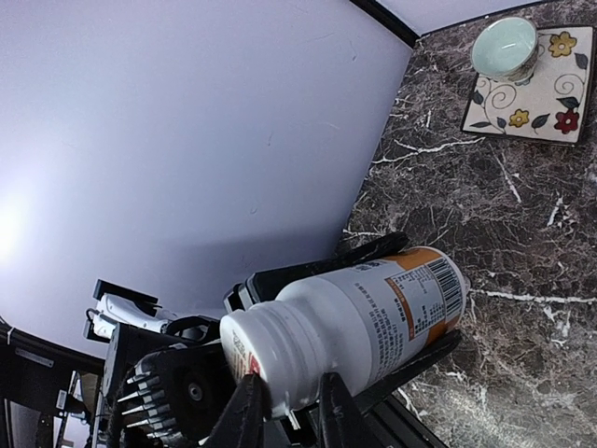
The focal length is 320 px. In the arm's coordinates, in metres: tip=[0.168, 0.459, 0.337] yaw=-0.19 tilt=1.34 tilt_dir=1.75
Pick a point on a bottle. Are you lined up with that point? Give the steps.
Bottle: pixel (355, 321)
Going straight down, the gripper lands at: (551, 381)
Offset right in the picture ≈ 0.020 m (as if seen from straight overhead; perspective puts the point's pixel left of the landing spot)
Offset up in the picture ≈ 0.019 m
Picture right, in the arm's axes = (cos(yaw), sin(yaw)) = (cos(-0.19), sin(-0.19)) = (0.982, -0.189)
Picture up, in the arm's axes = (-sin(yaw), cos(yaw)) = (0.189, 0.982)
Move = offset right × picture right + offset up × picture up = 0.020 × (0.982, -0.189) + 0.019 × (0.189, 0.982) = (0.023, 0.015) m
Goal = tip + move = (0.168, 0.459) + (0.023, 0.015) = (0.191, 0.474) m
Distance to move = √(0.023² + 0.015²) = 0.027 m
Lined up (within 0.02 m)? 0.027 ≥ 0.02, so no
